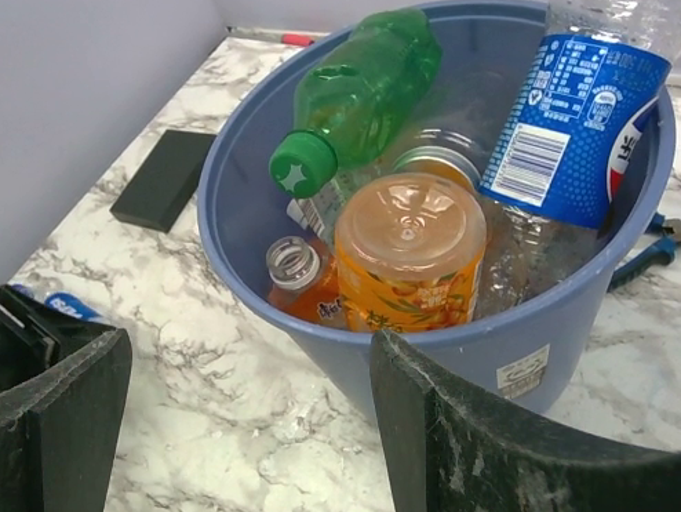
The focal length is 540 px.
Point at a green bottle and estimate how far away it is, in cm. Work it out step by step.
Location: (354, 100)
Endpoints: (313, 69), (394, 134)
Apparent span = √((394 − 313)² + (134 − 69)²) = 104 px
Real span ≈ 5.7 cm
Depth = focal length × real span / apparent span = 540 × 5.7 / 104 = 29.6 cm
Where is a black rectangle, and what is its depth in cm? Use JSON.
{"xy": [159, 191], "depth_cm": 74.7}
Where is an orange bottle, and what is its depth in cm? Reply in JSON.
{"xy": [299, 267], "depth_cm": 31.9}
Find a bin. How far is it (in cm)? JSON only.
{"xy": [530, 345], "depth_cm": 26.2}
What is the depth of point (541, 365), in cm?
29.5
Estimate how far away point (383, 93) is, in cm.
28.9
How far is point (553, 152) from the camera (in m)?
0.238
